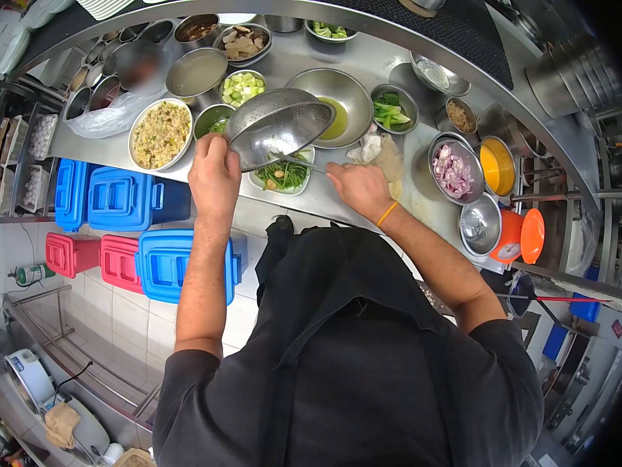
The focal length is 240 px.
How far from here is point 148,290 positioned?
850mm

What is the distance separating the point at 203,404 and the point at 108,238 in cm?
125.1

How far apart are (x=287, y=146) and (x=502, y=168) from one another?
2.230 feet

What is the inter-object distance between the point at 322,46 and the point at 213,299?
0.779 metres

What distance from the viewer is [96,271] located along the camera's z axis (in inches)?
56.97

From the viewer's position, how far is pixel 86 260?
3.466 ft

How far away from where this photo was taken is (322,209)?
623 mm

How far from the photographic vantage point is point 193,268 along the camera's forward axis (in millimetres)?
355

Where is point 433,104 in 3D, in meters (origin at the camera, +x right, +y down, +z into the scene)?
(0.429, -0.434, 0.649)

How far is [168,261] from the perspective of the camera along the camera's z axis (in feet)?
2.868

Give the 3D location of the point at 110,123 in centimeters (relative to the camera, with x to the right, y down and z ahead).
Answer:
(-61.5, -35.3, 48.9)

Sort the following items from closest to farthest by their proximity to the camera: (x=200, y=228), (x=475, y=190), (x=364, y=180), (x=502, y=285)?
(x=200, y=228) → (x=364, y=180) → (x=475, y=190) → (x=502, y=285)

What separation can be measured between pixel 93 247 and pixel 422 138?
183.9 cm

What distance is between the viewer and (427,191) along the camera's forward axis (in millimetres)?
608

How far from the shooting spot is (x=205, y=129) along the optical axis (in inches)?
22.26

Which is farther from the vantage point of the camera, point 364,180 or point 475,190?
point 475,190

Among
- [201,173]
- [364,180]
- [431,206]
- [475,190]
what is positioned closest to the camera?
[201,173]

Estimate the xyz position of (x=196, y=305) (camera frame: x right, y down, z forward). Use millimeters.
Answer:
(-186, 120, 348)

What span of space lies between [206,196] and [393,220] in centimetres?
31.2

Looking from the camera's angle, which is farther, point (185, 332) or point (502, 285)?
point (502, 285)

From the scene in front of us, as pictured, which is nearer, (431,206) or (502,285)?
(431,206)

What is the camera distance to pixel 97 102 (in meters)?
0.493

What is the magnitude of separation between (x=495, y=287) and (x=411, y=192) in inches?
52.45
